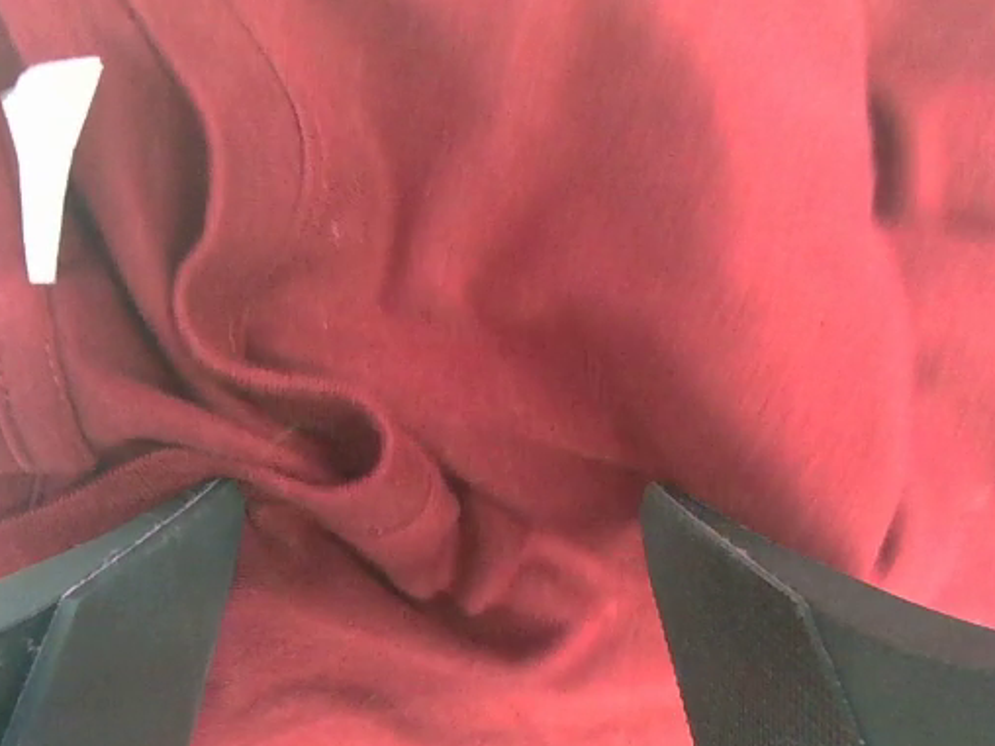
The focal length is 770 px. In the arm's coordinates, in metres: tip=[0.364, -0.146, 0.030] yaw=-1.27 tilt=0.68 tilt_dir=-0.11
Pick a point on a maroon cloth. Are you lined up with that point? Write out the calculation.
Maroon cloth: pixel (471, 233)
Where the gripper would land if lowered straight down: (433, 499)
Offset right in the image ≈ 0.001 m
Offset up in the image ≈ 0.051 m
Image right, in the arm's axes = (cos(yaw), sin(yaw)) = (cos(-1.27), sin(-1.27)) = (0.296, -0.955)
Image up, in the arm's axes = (-sin(yaw), cos(yaw)) = (0.955, 0.296)
Move = offset right * image right + offset up * image up = 0.001 * (0.296, -0.955) + 0.051 * (0.955, 0.296) = (0.049, 0.014) m
Goal = tip + move = (0.364, -0.146) + (0.049, 0.014) = (0.413, -0.132) m
Distance to move = sqrt(0.049^2 + 0.014^2) = 0.051 m
Lined up (within 0.02 m)? 0.051 >= 0.02, so no
